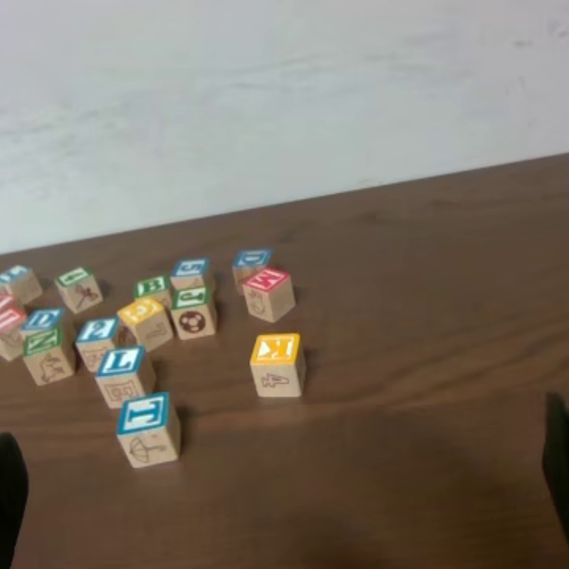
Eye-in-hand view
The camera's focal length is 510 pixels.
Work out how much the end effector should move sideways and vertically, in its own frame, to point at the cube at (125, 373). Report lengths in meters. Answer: Aligning the claw with the cube at (125, 373) in the gripper frame takes 0.099 meters to the left and 0.129 meters down.
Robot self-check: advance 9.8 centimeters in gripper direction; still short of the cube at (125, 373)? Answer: yes
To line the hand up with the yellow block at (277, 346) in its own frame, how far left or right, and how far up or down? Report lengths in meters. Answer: It's 0.003 meters to the right and 0.109 meters down in the gripper's frame.
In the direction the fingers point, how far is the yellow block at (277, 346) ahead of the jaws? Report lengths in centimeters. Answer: 22.0 centimeters or so.
